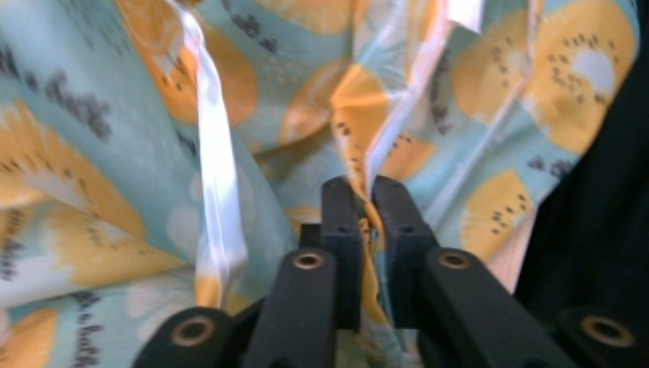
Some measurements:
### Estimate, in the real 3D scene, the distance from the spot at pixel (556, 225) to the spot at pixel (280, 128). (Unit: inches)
They're about 6.2 in apart.

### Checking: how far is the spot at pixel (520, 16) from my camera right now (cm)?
That's 12.8 cm.

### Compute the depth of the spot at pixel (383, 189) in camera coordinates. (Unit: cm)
I'd estimate 9.7 cm.

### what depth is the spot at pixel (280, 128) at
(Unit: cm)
I'd say 11.5 cm.

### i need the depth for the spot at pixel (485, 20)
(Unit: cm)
Depth: 12.4 cm.

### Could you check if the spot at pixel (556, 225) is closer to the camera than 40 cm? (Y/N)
Y

